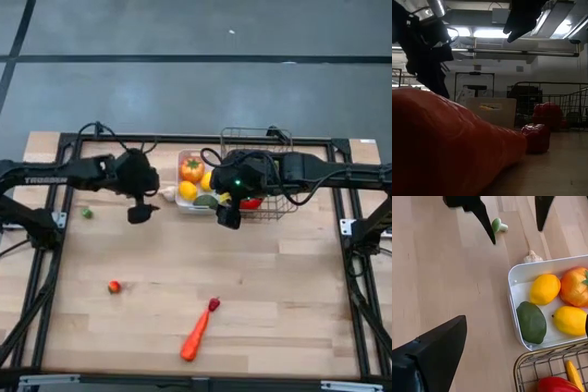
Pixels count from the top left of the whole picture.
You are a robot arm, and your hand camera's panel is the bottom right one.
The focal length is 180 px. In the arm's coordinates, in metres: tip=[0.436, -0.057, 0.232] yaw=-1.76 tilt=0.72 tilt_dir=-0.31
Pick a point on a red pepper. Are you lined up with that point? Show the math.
Red pepper: pixel (556, 384)
Going straight down, the gripper lands at: (499, 347)
Gap right in the image ≈ 0.084 m
Gap up in the image ≈ -0.056 m
Image right, in the arm's axes = (cos(yaw), sin(yaw)) = (cos(-1.76), sin(-1.76)) = (-0.188, -0.982)
Image up, in the arm's axes = (-sin(yaw), cos(yaw)) = (0.982, -0.188)
Move = gap right × image right + gap up × image up = 0.084 × (-0.188, -0.982) + (-0.056) × (0.982, -0.188) = (-0.071, -0.072) m
Target = tip + move = (0.436, -0.057) + (-0.071, -0.072) = (0.365, -0.129) m
Distance to move = √((-0.071)² + (-0.072)²) = 0.101 m
Lined up (within 0.02 m)? 0.101 ≥ 0.02, so no
